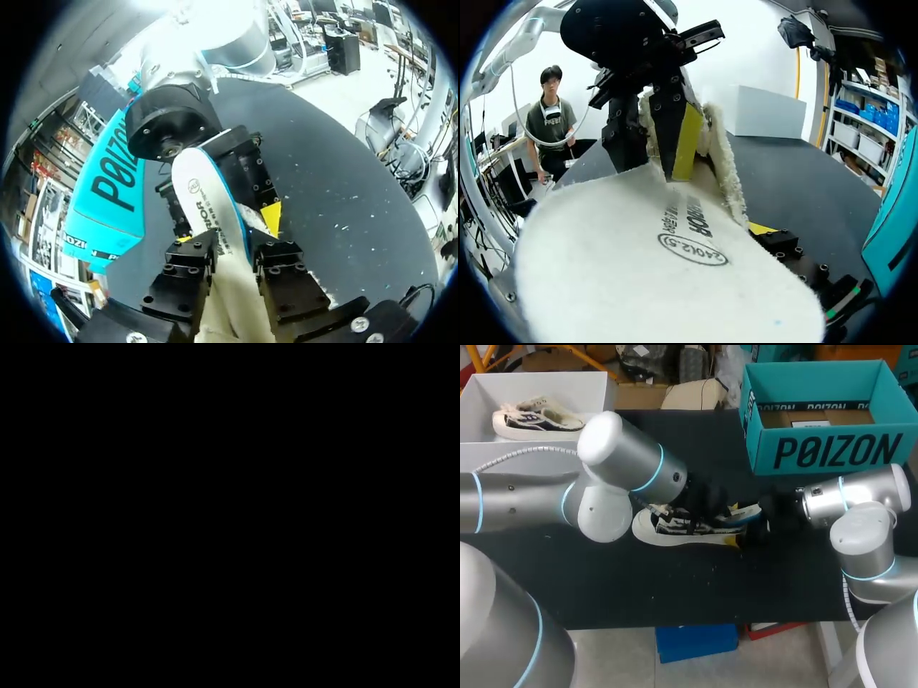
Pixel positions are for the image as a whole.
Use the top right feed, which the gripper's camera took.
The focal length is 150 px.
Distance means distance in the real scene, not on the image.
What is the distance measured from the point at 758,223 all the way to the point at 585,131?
1834 millimetres

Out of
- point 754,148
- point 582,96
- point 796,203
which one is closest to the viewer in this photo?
point 796,203

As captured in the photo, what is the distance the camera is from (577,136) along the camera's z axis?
1.38 m

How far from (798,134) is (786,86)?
5.269 feet

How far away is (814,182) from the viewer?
7.68 inches

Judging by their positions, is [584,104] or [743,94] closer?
[743,94]

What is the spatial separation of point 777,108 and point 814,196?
314 mm

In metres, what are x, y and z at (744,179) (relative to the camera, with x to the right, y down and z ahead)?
(0.076, 0.014, 0.205)

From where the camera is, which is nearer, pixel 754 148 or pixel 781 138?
pixel 754 148

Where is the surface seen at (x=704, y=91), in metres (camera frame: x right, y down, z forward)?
(0.068, -0.354, 0.621)

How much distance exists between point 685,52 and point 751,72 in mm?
1745

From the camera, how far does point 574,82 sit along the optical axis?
1058mm

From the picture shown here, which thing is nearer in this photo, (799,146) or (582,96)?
(799,146)

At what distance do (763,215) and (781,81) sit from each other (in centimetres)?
200.5

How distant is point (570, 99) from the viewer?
1.14 meters

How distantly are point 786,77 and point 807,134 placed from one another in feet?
2.89

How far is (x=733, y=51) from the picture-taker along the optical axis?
1200 millimetres

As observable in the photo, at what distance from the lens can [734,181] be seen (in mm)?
98

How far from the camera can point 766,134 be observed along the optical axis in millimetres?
407

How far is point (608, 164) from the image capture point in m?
0.24

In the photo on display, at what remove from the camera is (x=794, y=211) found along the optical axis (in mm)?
144

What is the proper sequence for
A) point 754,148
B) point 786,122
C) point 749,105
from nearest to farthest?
point 754,148 → point 749,105 → point 786,122

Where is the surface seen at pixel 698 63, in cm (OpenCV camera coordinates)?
(8.6, -107.7, 125.2)
